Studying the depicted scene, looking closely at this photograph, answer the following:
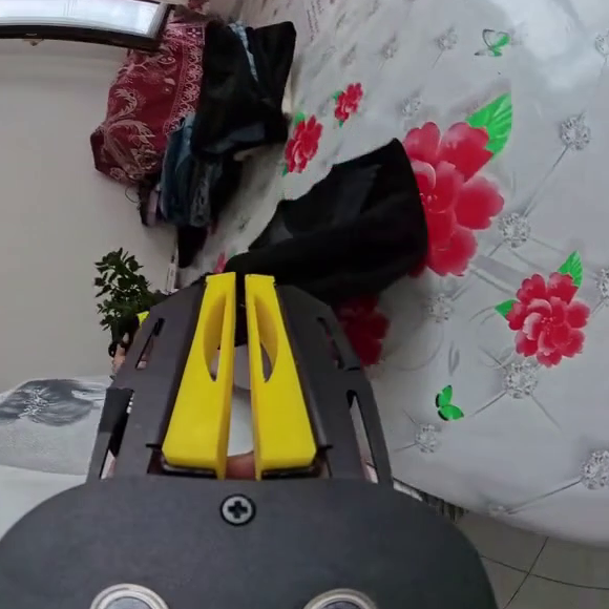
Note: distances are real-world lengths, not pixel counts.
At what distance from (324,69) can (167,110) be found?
1.054m

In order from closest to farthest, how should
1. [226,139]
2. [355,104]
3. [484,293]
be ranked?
1. [484,293]
2. [355,104]
3. [226,139]

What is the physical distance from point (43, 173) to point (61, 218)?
335mm

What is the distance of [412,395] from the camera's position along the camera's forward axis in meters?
0.349

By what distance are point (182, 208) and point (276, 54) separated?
0.603 metres

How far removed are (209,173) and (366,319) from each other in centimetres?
72.8

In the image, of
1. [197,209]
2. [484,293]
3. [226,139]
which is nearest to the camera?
[484,293]

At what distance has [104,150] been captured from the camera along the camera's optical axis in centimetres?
128.6

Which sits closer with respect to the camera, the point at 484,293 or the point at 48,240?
the point at 484,293

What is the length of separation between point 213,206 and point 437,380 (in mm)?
941

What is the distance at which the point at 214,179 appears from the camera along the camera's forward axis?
87.7cm

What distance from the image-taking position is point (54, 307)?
1.245 meters

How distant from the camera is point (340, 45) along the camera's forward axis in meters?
0.499

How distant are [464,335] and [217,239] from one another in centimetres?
95.0

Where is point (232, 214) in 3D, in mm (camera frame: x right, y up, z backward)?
(-239, 308, -956)

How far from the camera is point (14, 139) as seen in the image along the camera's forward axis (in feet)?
3.337

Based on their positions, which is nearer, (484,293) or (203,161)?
(484,293)

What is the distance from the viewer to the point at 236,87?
57.1 centimetres

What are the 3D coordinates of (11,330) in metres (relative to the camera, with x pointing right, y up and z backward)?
(-1.599, -0.185, -1.081)

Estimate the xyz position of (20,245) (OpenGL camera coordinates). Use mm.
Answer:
(-1583, 321, -1112)

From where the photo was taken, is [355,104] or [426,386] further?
[355,104]

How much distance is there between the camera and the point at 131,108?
1097 mm

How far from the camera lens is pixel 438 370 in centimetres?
32.5
